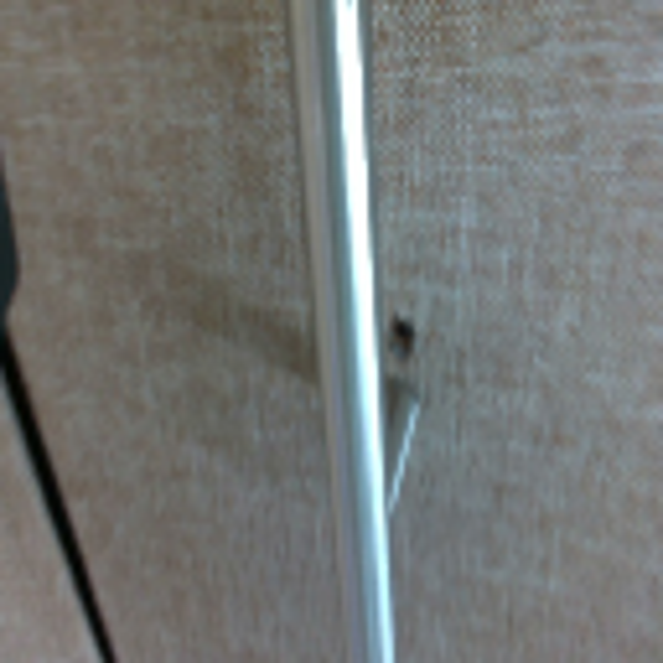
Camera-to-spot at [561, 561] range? Roughly 16 cm
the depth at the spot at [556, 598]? Roughly 17 cm
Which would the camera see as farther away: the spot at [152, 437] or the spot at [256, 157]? The spot at [152, 437]
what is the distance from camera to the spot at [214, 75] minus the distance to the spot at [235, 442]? Roughly -4 cm
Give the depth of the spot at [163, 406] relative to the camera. Roughly 17 cm
